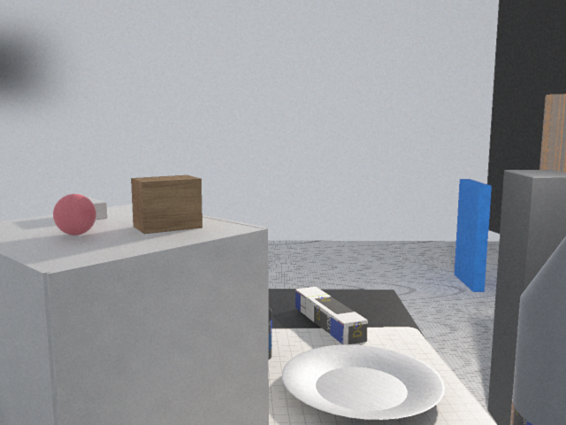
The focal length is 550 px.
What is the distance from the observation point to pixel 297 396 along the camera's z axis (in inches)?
27.00

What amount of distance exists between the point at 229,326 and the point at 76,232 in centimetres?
18.3

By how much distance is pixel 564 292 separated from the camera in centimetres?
36.2

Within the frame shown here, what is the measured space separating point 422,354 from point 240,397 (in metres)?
0.374

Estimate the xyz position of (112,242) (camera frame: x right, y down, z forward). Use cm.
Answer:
(-16.6, 2.9, 52.5)

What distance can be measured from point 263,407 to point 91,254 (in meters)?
0.275

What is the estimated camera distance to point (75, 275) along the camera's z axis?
1.419ft

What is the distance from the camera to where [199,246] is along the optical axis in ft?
1.719

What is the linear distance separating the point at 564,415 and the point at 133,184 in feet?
1.429

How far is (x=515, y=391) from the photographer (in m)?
0.403

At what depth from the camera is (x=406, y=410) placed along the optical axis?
2.193ft

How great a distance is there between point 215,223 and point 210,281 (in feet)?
0.323

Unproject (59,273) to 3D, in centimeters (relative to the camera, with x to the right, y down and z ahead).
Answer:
(-17.6, 4.8, 42.2)

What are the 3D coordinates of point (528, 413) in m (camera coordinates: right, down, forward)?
(0.167, 0.137, 0.384)

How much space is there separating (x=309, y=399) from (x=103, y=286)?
0.342 metres

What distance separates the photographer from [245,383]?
0.594 metres

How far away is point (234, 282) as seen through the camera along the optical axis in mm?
564

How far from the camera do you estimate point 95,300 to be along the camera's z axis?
44.8 centimetres
